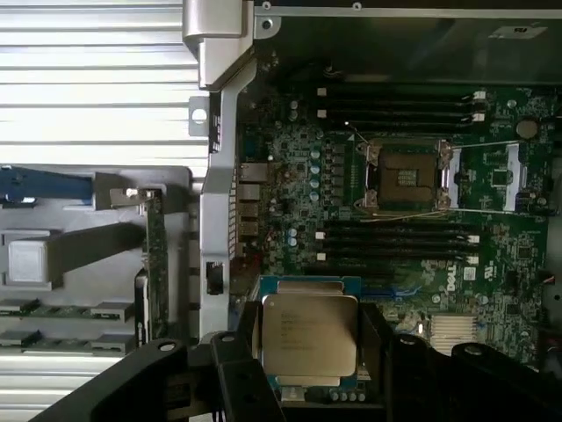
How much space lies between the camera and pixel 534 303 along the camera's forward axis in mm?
350

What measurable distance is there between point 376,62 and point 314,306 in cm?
23.7

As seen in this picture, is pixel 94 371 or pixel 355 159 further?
pixel 94 371

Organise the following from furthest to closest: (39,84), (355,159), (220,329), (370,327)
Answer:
1. (39,84)
2. (355,159)
3. (220,329)
4. (370,327)

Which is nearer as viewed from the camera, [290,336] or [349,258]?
[290,336]

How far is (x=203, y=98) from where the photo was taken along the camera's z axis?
0.697 ft

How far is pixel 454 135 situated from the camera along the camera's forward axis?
1.120 ft

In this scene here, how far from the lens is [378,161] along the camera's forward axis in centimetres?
34.4

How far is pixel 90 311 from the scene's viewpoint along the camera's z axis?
362 mm

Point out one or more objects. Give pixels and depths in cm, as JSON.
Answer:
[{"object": "green motherboard", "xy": [299, 185], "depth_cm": 34.9}]

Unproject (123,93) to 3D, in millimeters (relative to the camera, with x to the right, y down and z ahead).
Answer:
(-168, -130, 368)

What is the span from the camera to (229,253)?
207 millimetres

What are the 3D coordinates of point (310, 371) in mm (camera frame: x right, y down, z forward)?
(12, 61, 133)

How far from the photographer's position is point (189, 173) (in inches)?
14.57

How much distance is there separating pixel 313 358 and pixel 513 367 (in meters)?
0.068

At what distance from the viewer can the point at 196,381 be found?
9.6 cm

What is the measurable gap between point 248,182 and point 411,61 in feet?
0.572

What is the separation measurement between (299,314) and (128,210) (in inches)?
11.46
